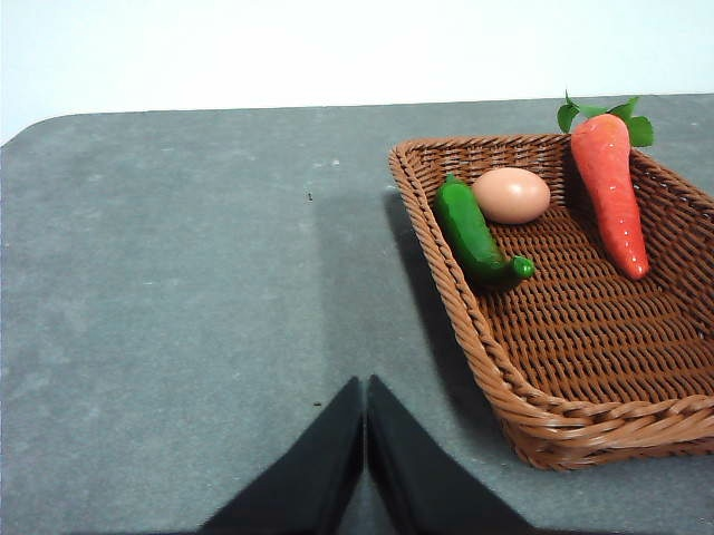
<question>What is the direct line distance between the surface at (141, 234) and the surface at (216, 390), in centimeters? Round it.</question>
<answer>19 centimetres</answer>
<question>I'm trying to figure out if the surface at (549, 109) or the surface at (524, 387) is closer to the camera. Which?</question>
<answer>The surface at (524, 387)</answer>
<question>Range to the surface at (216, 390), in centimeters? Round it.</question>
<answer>28 centimetres</answer>
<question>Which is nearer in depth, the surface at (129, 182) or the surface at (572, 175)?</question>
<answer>The surface at (572, 175)</answer>
